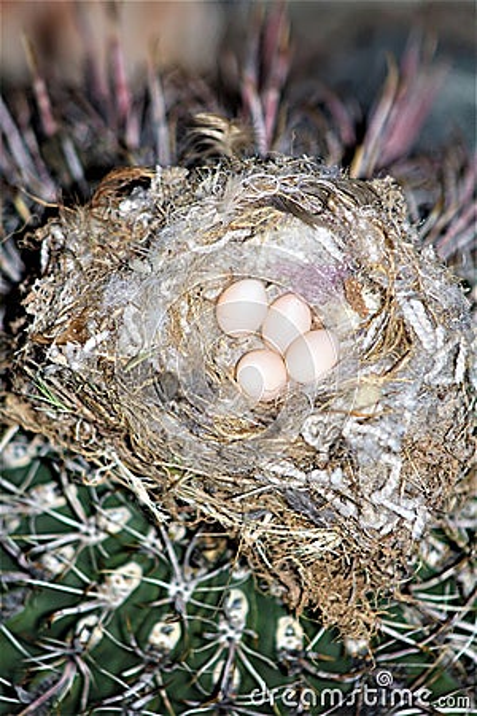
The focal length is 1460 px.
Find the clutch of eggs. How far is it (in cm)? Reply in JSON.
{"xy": [277, 338], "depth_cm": 39.9}
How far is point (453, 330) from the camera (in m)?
0.382
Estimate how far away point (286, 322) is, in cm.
39.6
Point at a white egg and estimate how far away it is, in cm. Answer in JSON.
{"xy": [286, 322], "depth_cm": 39.6}
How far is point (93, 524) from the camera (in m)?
0.415
